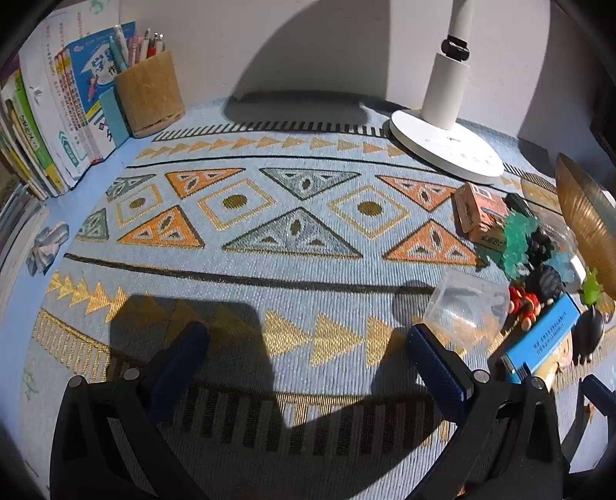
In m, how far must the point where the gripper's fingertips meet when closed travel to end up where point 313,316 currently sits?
0.015

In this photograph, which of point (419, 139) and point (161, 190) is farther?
point (419, 139)

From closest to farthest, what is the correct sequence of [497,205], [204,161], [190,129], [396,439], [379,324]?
[396,439] < [379,324] < [497,205] < [204,161] < [190,129]

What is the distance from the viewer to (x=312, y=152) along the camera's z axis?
207 mm

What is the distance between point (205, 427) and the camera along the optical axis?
8.2 cm

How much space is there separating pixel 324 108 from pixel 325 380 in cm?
31.1

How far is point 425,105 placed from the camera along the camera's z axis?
0.744 feet

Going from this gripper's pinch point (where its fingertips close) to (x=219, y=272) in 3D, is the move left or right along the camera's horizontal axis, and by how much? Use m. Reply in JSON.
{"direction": "left", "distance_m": 0.049}

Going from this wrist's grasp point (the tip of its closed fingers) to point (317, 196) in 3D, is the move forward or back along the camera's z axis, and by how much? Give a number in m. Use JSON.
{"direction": "forward", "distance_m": 0.039}

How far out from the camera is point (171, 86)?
240 mm

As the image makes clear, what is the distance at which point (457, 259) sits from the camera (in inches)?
5.43

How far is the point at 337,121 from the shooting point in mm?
251

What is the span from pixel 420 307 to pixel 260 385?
9.4 centimetres

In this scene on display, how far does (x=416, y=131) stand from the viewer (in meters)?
0.215

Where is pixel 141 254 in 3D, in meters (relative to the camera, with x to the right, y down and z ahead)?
(-0.116, -0.001, 0.138)

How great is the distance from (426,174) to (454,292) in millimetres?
124

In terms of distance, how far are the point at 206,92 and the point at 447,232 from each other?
38.2 centimetres

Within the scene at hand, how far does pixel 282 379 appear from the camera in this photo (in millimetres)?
98

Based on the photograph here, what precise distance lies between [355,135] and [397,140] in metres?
0.049

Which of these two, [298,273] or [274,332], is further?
[298,273]

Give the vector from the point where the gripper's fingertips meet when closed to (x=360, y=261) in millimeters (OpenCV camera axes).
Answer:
(33, -32, 6)

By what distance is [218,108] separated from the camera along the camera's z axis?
0.292 meters

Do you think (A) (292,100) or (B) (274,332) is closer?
(B) (274,332)

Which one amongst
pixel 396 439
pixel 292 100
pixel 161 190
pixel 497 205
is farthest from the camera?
pixel 292 100

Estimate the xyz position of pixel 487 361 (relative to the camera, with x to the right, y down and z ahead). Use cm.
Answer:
(10.6, 6.1, 9.6)

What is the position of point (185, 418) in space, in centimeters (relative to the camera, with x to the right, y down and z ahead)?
(-5.7, 7.8, 8.3)

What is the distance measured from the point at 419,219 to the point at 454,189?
0.232ft
